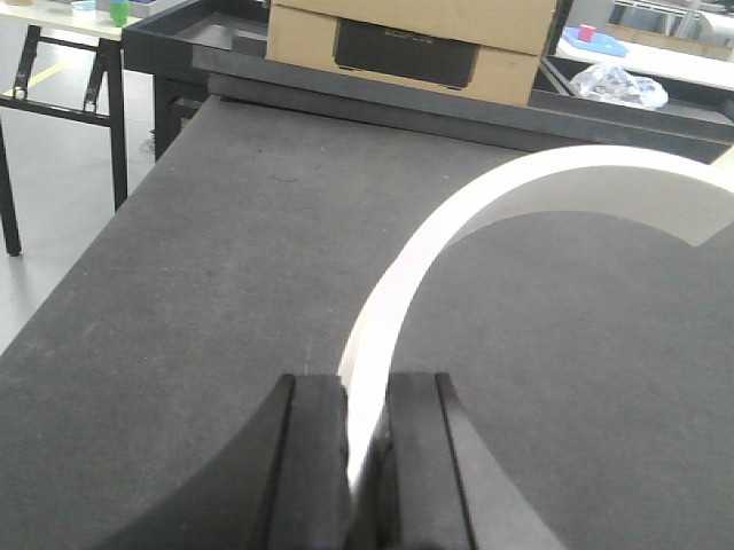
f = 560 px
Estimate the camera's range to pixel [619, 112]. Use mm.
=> 1256 mm
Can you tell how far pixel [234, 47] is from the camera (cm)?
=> 121.1 cm
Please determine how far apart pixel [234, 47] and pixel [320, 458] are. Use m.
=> 1.248 m
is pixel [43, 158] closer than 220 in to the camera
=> Yes
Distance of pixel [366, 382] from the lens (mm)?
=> 103 mm
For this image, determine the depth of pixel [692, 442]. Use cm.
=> 49.2 cm
